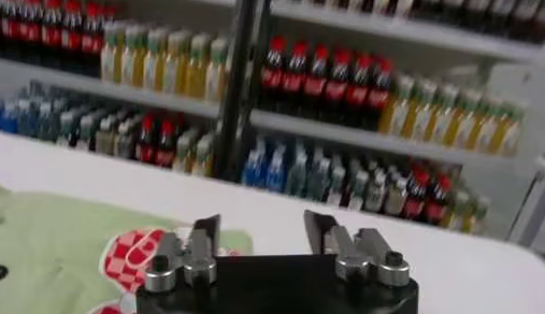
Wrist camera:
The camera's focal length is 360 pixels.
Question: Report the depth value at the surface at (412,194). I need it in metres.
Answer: around 1.239 m

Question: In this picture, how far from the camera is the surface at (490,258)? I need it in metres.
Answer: around 0.452 m

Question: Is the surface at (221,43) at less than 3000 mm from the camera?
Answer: yes

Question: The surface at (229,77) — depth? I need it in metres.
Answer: around 1.064 m

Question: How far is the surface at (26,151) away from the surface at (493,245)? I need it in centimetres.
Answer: around 63.7 cm

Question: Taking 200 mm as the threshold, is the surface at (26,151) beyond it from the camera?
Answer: yes

